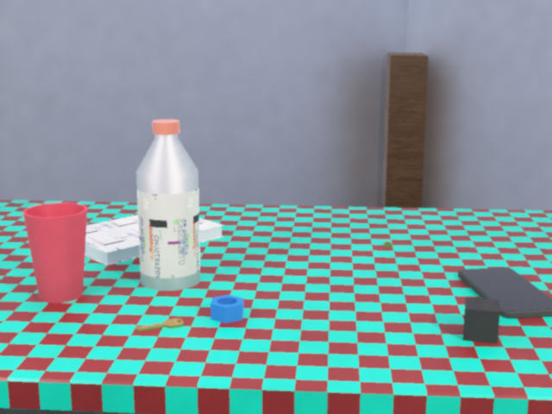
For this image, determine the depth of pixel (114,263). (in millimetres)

1007 millimeters.

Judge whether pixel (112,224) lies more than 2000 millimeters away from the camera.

No.

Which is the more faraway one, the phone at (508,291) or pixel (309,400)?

The phone at (508,291).

